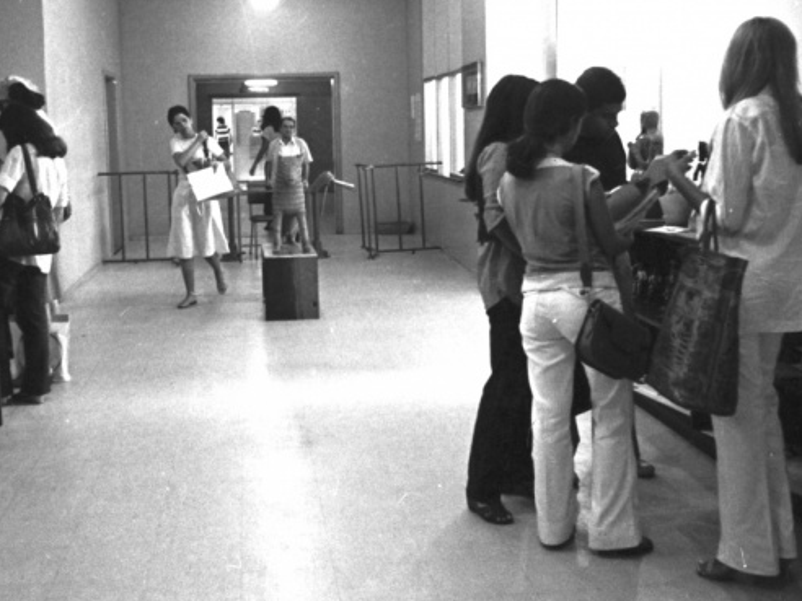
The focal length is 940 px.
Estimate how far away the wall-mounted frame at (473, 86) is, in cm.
809.4
